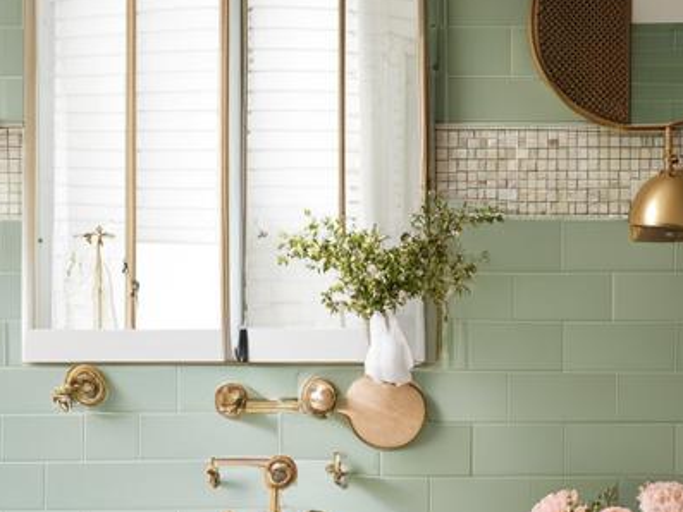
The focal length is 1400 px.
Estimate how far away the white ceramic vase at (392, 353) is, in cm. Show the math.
Endpoints: (390, 313), (390, 384)
Actual size ~ 13.7 cm
Size in pixels = 384 - 313 = 71 px
Distance = focal length * actual size / size in pixels = 1400 * 13.7 / 71 = 270.1 cm
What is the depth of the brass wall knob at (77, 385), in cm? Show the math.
Endpoints: (52, 389), (110, 389)
Actual size ~ 11.5 cm
Size in pixels = 110 - 52 = 58 px
Distance = focal length * actual size / size in pixels = 1400 * 11.5 / 58 = 277.6 cm
